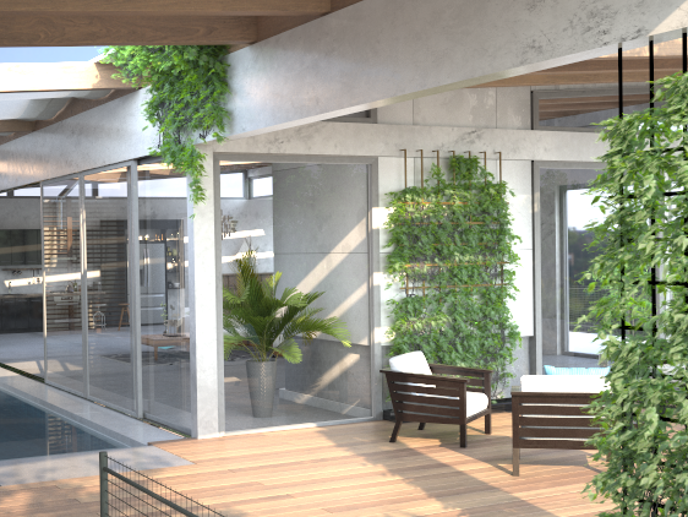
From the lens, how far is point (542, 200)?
12.1 metres

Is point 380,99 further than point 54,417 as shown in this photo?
No

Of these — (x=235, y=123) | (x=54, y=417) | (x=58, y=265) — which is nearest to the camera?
(x=235, y=123)

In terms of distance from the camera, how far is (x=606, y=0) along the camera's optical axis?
5431 millimetres

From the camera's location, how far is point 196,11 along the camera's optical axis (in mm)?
7226

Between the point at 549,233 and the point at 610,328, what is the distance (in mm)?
6631

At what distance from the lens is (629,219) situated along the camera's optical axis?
17.4 feet

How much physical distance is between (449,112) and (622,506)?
6.56 meters

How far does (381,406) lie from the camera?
11.0m

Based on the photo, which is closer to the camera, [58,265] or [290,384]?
[290,384]

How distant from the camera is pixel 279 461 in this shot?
888cm

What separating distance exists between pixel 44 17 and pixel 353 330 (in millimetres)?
4514

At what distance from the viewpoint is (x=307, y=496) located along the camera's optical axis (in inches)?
299

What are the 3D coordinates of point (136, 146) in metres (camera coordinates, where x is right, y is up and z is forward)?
(-2.15, 1.16, 11.15)

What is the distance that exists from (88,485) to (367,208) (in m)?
4.26

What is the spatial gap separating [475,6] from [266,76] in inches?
104

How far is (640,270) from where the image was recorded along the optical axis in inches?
214

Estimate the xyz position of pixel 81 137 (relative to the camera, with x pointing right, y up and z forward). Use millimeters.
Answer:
(-3127, 1438, 12763)

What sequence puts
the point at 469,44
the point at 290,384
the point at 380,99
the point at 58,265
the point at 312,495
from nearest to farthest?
the point at 469,44 → the point at 380,99 → the point at 312,495 → the point at 290,384 → the point at 58,265

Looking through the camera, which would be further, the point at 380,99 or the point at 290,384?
the point at 290,384

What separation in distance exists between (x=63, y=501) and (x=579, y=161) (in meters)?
7.21

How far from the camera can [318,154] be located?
1061 cm

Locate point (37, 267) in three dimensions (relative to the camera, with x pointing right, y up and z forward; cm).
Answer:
(-698, -21, 2430)
